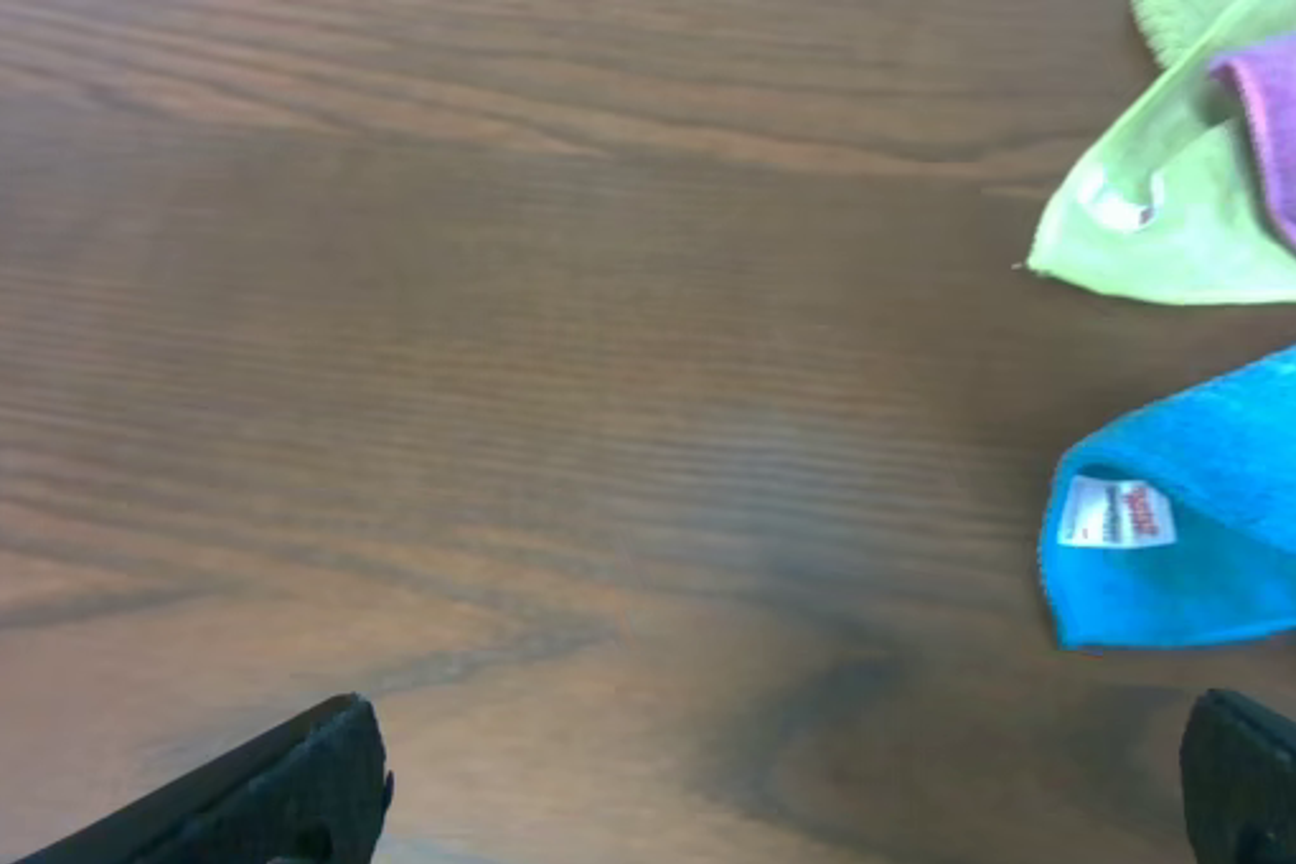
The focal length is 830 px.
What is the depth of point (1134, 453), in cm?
23.3
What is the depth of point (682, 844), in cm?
20.5
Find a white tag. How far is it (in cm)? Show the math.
Position in the image: (1119, 512)
Opposite edges: (1062, 511), (1171, 517)
Span in the image = sqrt((1171 - 1062)**2 + (517 - 511)**2) = 109 px
Actual span ~ 2.9 cm
Distance = focal length * actual span / span in the image = 830 * 2.9 / 109 = 22.1 cm
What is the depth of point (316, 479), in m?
0.246
